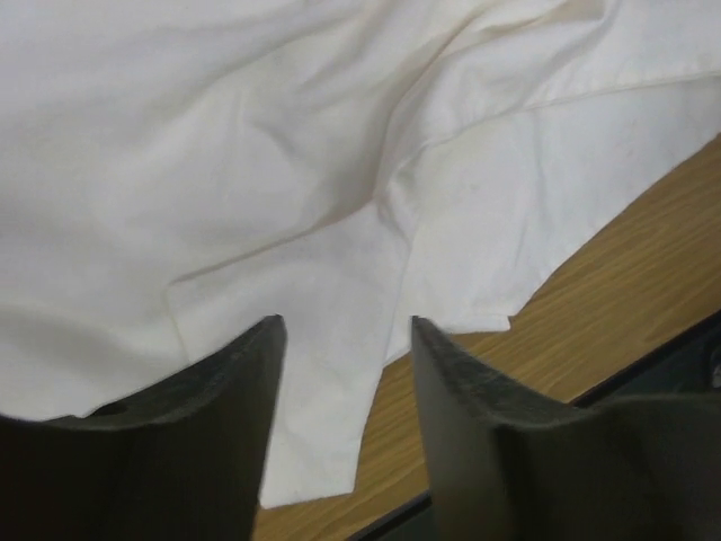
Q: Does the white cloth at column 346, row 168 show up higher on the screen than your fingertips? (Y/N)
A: Y.
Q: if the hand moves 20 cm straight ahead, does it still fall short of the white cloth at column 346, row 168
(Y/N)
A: N.
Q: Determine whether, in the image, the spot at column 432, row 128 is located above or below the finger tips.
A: Above.
